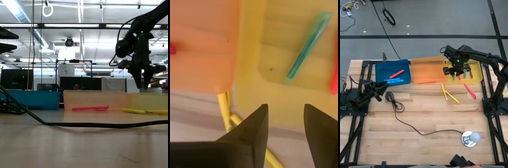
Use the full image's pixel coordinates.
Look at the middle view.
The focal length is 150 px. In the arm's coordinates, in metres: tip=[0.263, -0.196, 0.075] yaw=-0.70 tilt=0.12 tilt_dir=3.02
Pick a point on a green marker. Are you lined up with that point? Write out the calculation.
Green marker: pixel (309, 44)
Spot straight below the gripper: (287, 71)
Error right in the picture ≈ 0.023 m
Error up in the picture ≈ 0.033 m
Picture right, in the arm's axes = (cos(yaw), sin(yaw)) = (cos(-0.70), sin(-0.70)) = (0.765, -0.644)
Picture up, in the arm's axes = (-sin(yaw), cos(yaw)) = (0.644, 0.765)
Move = error right * picture right + error up * picture up = 0.023 * (0.765, -0.644) + 0.033 * (0.644, 0.765) = (0.039, 0.010) m
Goal = tip + move = (0.263, -0.196) + (0.039, 0.010) = (0.302, -0.186) m
Length of the move = sqrt(0.039^2 + 0.010^2) = 0.040 m
Lined up (within 0.02 m)? 0.040 >= 0.02, so no
